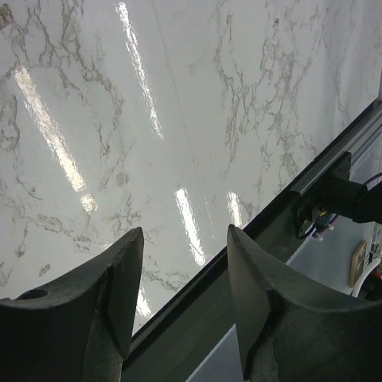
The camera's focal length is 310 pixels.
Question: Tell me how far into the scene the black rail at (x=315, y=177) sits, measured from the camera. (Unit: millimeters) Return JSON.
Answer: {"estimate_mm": 526}

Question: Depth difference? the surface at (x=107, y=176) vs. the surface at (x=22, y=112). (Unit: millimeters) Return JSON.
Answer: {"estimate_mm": 57}

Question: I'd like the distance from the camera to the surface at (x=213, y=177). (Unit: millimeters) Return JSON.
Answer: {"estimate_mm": 347}

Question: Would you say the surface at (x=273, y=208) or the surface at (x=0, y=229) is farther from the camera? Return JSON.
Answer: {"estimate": "surface at (x=273, y=208)"}

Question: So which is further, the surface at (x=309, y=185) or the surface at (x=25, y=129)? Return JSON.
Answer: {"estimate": "surface at (x=309, y=185)"}

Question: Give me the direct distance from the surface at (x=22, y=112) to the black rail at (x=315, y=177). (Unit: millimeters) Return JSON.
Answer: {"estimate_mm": 459}

